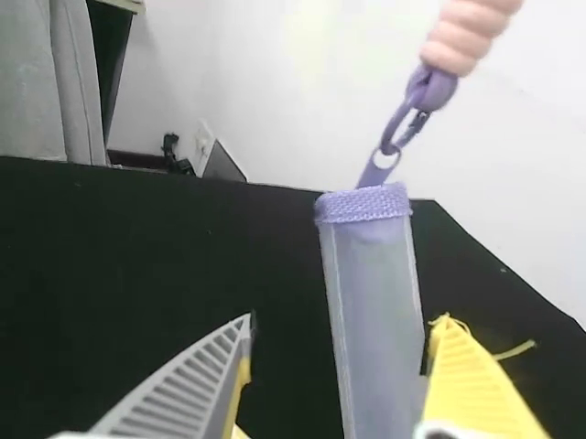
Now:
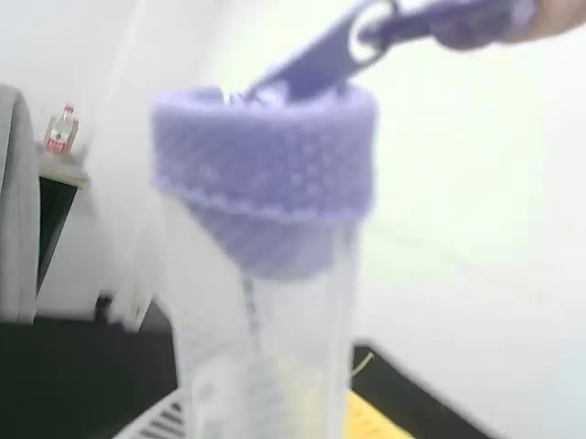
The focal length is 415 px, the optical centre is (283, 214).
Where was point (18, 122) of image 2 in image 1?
out of view
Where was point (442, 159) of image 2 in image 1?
[540, 43]
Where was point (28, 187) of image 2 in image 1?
[80, 67]
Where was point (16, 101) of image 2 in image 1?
out of view
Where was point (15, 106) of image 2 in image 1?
out of view
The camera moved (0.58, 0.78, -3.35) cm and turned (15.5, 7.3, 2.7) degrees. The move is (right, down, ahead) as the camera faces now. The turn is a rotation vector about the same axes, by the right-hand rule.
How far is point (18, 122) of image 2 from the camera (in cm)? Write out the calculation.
Same point in image 1: out of view, so can't triangulate
Estimated depth ≈ 59.1 cm
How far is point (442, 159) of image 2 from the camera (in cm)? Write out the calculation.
Same point in image 1: (540, 43)
Lens distortion: small
With the camera's turn undone = (540, 43) rotated by (-15.5, -7.3, -2.7) degrees = (453, 161)
Shift in x = 453 - 442 = 11 px
Pixels from centre = 453 - 283 = 170 px
Depth = (focal length * move right - pixels from centre * move ahead) / shift = (415 * 0.58 - 170 * (-3.35)) / 11 = (240.7 - (-569.5)) / 11 = 810.2 / 11 = 73.7 cm
